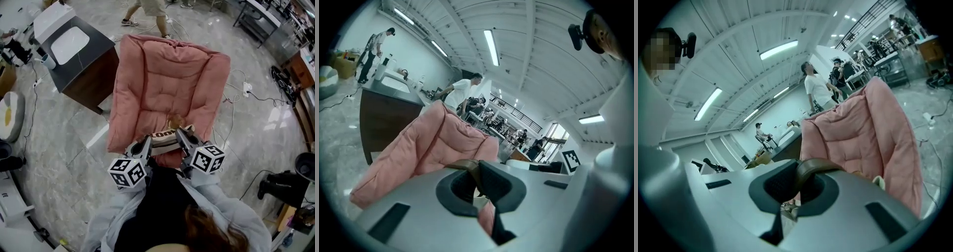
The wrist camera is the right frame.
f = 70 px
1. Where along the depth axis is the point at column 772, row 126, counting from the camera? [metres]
Around 4.103 m.
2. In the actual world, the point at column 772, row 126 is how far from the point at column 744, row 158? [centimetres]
Around 248.6 cm.
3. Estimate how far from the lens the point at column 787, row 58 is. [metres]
Around 2.368 m.
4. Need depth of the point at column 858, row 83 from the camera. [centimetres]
Around 191.2 cm.
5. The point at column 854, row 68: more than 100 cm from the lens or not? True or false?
True.
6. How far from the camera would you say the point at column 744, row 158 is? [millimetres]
Around 3502 mm.
